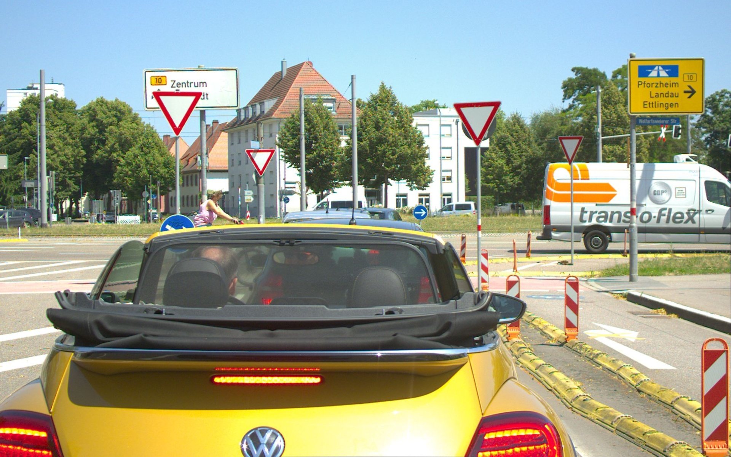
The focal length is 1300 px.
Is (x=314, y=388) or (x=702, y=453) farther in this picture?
(x=702, y=453)

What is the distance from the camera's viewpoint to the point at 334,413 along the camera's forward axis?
341 cm

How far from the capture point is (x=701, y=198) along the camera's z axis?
37449 mm

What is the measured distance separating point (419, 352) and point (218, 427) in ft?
2.01

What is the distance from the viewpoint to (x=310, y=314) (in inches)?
182

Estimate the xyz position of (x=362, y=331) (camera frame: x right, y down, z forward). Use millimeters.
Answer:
(-2, 309, 3780)

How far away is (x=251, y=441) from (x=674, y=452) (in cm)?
508

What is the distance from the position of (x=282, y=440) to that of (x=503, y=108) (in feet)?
60.3

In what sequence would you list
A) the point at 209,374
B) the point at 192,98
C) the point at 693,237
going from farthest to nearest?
the point at 693,237 > the point at 192,98 > the point at 209,374

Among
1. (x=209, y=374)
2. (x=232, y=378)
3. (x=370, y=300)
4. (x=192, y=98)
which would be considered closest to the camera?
(x=232, y=378)

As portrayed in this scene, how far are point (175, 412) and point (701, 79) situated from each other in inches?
924

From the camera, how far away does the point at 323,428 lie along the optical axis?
341cm

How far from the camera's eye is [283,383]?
11.0 feet

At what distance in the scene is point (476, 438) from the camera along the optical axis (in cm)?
345

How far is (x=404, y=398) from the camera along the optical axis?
350 cm

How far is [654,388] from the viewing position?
10.7 meters

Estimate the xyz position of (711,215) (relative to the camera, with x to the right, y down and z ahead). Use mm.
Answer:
(9972, -232, 37340)

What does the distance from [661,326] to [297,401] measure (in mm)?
14144

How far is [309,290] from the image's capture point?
4625 millimetres

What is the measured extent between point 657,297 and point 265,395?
1802 centimetres

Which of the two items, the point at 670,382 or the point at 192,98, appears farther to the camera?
the point at 192,98

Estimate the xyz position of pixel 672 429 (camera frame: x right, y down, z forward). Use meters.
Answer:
(2.17, 1.43, 9.15)

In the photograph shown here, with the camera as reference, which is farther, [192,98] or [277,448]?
[192,98]
